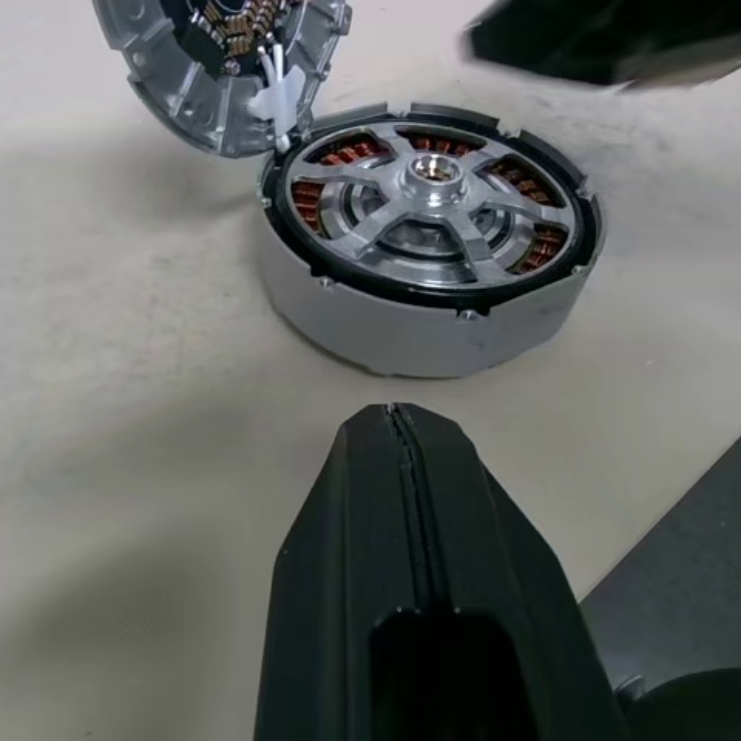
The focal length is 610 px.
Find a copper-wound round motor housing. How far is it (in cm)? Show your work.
Location: (429, 246)
Opposite edges: (260, 236), (601, 245)
Size in pixels = √((601 − 260)² + (245 − 236)²) = 341 px
Real size ≈ 9.4 cm
Depth = focal length × real size / size in pixels = 610 × 9.4 / 341 = 16.8 cm
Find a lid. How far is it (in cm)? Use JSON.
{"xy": [227, 73], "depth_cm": 15.8}
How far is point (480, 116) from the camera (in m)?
0.194
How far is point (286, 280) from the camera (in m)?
0.161
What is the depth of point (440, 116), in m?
0.193
